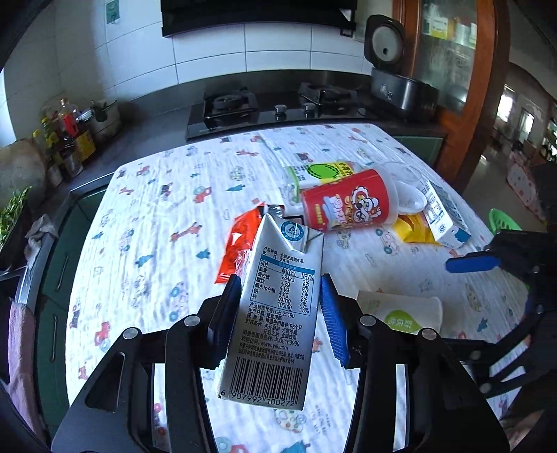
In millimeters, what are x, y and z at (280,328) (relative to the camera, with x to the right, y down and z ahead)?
(0, 49, 94)

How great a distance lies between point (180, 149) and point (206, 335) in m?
0.52

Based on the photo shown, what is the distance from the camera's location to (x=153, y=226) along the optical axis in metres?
0.31

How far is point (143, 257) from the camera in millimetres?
264

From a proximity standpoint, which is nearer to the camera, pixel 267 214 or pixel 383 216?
pixel 267 214

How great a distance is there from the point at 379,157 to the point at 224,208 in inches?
14.36

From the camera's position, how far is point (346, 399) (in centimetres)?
14.9

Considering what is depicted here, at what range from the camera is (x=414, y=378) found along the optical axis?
0.167 feet

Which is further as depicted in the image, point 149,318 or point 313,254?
point 149,318

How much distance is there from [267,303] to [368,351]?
5.4 cm

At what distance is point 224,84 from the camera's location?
822 mm

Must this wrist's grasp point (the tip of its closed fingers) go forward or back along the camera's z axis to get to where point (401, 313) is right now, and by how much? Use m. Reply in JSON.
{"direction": "forward", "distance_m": 0.020}

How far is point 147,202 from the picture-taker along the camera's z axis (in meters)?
0.35

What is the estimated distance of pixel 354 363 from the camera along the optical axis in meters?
0.07

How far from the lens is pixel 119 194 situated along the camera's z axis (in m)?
0.37

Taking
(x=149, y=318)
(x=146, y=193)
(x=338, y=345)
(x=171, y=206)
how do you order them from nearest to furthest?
(x=338, y=345) → (x=149, y=318) → (x=171, y=206) → (x=146, y=193)

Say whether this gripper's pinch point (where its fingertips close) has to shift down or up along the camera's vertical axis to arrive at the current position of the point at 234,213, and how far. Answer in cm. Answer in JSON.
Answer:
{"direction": "up", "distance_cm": 5.2}

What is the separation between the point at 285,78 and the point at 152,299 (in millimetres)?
1057

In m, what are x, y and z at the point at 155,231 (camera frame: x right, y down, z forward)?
(-0.197, 0.010, 0.298)

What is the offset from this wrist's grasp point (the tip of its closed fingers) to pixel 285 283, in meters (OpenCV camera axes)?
(0.003, -0.005, -0.021)

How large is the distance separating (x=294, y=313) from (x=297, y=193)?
22.5 centimetres

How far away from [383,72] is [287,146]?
67.5 cm

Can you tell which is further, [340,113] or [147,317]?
[340,113]

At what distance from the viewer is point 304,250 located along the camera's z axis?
124 millimetres

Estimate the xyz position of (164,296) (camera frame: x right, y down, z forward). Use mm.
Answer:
(-143, 88, 227)

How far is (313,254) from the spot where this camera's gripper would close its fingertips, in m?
0.03

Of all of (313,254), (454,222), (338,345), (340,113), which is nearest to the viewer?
(338,345)
